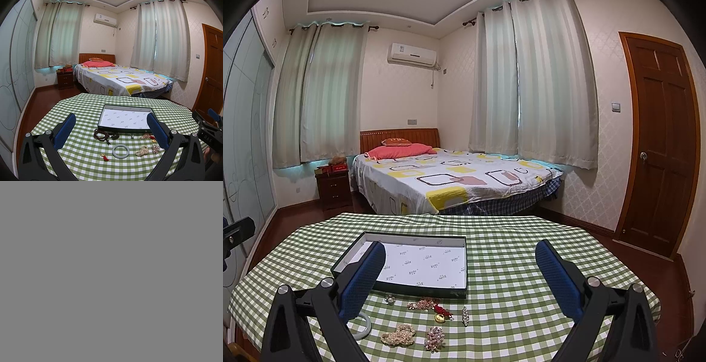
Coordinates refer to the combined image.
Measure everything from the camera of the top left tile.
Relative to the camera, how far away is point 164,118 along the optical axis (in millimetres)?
474

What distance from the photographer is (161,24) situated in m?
1.330

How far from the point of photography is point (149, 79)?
51.67 inches

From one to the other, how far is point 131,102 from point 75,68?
216.0 centimetres

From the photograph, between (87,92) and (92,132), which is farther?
(87,92)

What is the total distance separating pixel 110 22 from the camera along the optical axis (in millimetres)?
2361

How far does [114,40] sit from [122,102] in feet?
9.742

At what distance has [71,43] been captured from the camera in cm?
198.6

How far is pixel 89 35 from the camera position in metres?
2.285

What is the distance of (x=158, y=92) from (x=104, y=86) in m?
0.895

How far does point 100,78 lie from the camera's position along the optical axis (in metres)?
1.179

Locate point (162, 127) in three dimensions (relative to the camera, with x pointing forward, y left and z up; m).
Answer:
(0.075, -0.055, -0.041)

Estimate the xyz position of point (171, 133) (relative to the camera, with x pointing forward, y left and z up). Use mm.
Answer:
(62, -59, -43)

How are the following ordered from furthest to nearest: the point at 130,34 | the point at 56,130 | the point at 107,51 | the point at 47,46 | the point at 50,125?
1. the point at 107,51
2. the point at 130,34
3. the point at 47,46
4. the point at 50,125
5. the point at 56,130

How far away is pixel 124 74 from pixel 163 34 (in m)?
1.431

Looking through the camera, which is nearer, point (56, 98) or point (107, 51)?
point (56, 98)

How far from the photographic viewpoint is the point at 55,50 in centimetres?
175.7
